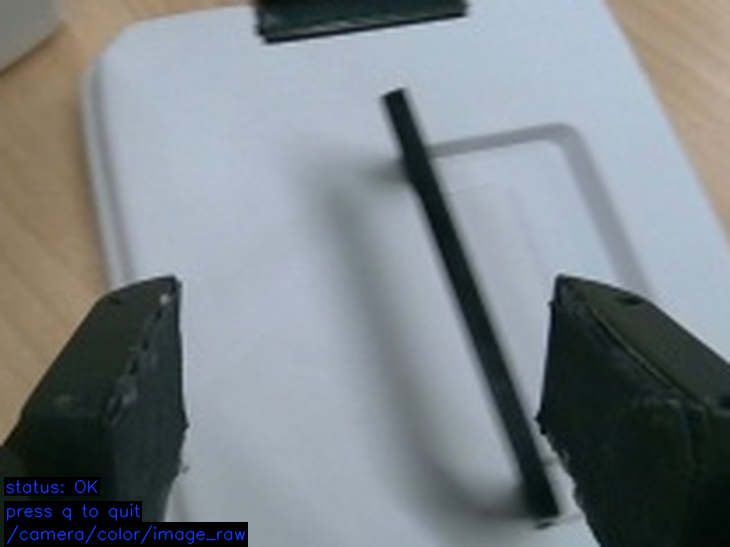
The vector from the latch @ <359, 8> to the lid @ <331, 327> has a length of 4.2 inches.
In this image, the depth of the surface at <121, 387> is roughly 2.9 inches.
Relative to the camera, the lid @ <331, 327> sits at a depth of 7.9 inches.
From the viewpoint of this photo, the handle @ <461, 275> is 6.7 inches away.
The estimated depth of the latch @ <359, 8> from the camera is 9.6 inches.
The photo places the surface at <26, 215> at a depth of 8.7 inches.
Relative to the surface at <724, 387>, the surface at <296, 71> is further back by 6.0 inches.
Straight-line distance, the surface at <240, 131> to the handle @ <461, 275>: 3.3 inches.
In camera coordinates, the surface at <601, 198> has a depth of 9.4 inches.
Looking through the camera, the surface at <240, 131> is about 8.6 inches away.
